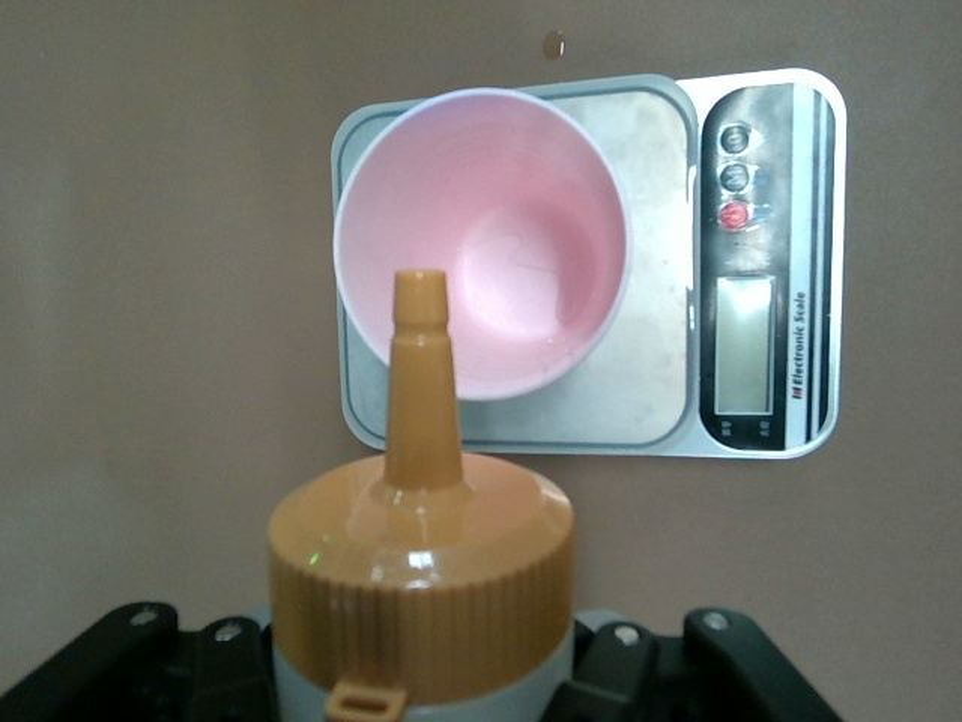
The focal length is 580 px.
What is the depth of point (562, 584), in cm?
9.4
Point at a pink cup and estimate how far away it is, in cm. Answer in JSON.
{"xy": [483, 187], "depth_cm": 19.3}
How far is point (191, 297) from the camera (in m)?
0.30
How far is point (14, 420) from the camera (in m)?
0.34
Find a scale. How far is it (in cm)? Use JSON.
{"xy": [716, 357], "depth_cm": 23.1}
